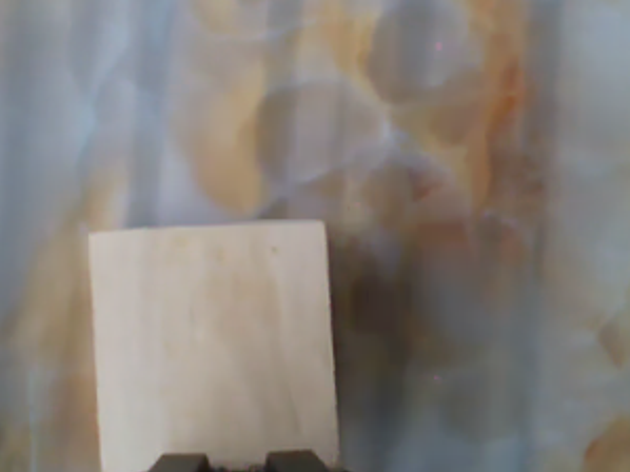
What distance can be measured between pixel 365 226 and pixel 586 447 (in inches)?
3.79

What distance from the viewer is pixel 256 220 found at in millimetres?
291

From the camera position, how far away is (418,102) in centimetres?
29.3

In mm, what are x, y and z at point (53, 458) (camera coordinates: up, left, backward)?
(-68, 80, -289)

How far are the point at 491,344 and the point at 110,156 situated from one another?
0.428ft

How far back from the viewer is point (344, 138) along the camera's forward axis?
0.292 metres

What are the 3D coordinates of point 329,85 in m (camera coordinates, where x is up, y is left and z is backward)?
(0.046, -0.005, -0.291)

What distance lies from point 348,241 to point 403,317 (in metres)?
0.029

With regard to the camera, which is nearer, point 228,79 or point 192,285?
point 192,285

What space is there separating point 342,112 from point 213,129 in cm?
4.0

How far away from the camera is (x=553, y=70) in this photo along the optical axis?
29.6 cm

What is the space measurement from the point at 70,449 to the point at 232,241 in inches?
4.82

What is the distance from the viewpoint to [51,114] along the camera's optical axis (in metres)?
0.284

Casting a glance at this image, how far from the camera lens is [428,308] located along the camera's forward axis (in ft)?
0.972

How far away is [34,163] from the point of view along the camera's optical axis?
28.4 cm

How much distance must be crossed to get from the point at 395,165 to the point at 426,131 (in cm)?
1.4

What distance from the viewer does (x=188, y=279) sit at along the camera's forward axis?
20.1 cm

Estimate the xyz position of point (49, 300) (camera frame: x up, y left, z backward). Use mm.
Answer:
(-20, 81, -287)

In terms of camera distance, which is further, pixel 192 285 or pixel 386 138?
pixel 386 138

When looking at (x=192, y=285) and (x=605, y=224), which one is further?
(x=605, y=224)

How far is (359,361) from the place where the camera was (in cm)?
29.5
